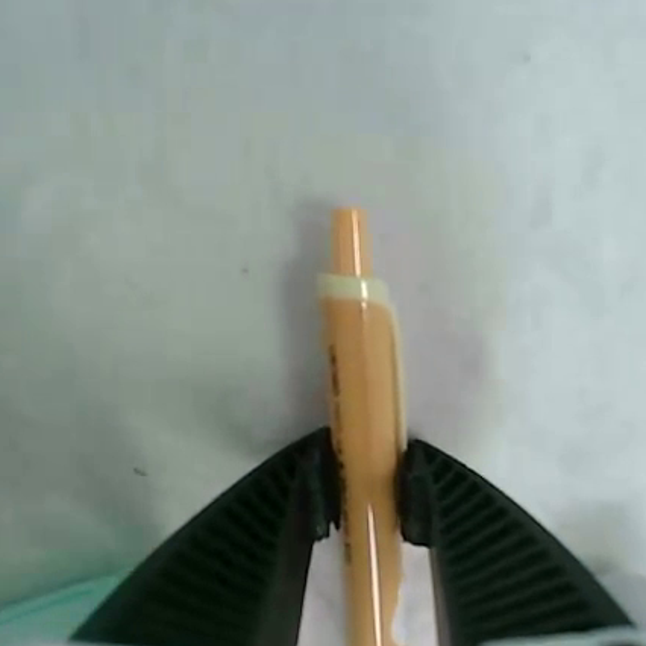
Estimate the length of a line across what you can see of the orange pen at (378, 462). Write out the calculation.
True size ≈ 1.2 cm
Endpoints: (338, 466), (401, 461)
Apparent size = √((401 - 338)² + (466 - 461)²) = 63 px
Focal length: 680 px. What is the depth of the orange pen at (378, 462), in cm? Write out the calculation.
Depth = focal length × true size / apparent size = 680 × 1.2 / 63 = 13.0 cm
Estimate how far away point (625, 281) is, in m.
0.149
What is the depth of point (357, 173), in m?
0.138
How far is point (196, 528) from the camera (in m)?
0.105
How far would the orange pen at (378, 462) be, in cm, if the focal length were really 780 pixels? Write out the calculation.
Depth = focal length × true size / apparent size = 780 × 1.2 / 63 = 14.9 cm
